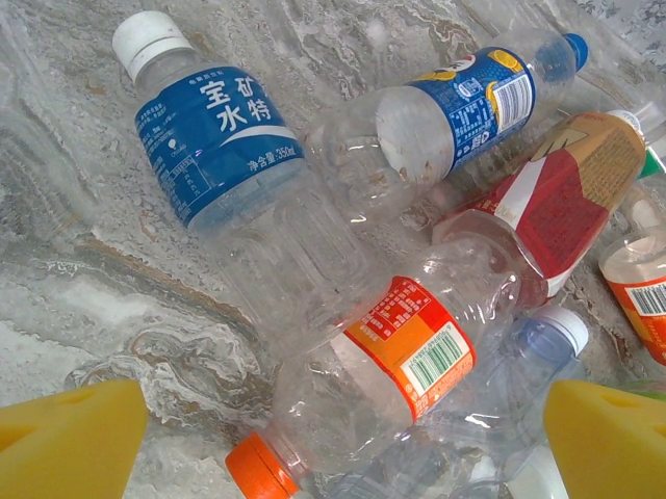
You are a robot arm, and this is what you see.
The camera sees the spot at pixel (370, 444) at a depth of 0.164 m.
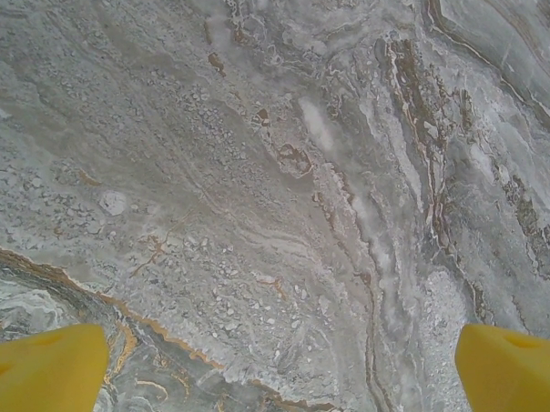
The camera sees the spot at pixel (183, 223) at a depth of 0.168 m.
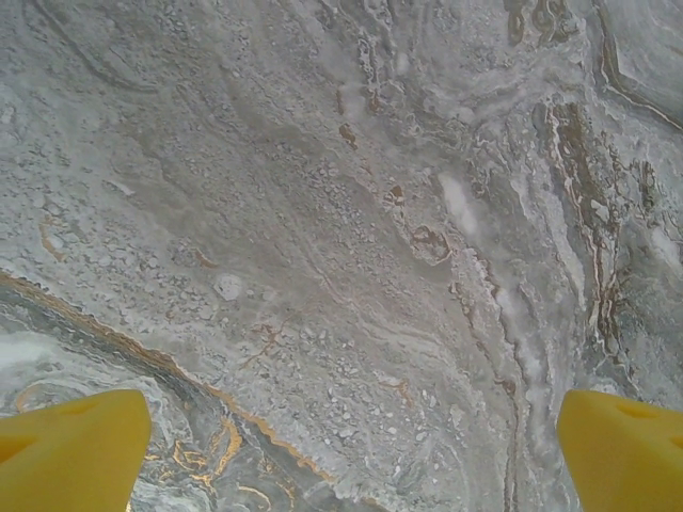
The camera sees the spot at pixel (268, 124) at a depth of 0.171 m.
